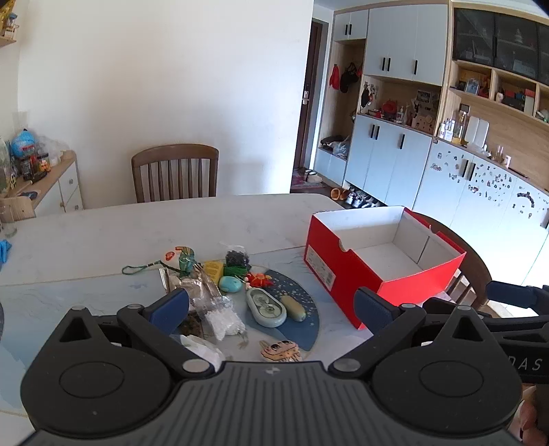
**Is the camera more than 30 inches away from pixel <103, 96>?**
Yes.

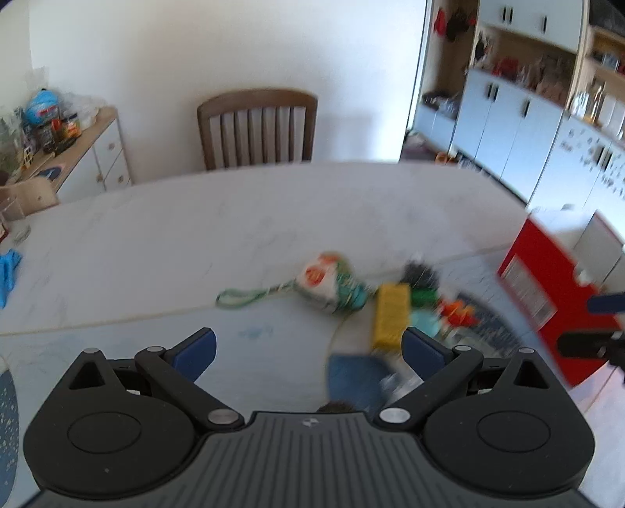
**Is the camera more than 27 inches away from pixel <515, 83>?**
Yes.

